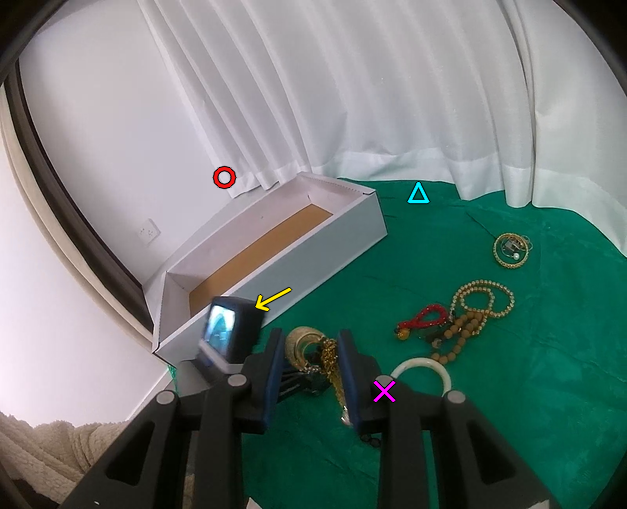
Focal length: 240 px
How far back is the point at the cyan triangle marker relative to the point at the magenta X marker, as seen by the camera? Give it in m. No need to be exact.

0.46 metres

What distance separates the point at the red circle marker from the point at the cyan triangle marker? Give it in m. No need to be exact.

0.90 metres

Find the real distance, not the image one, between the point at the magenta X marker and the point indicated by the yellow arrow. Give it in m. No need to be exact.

0.17 metres

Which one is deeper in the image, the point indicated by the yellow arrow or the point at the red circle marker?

The point at the red circle marker

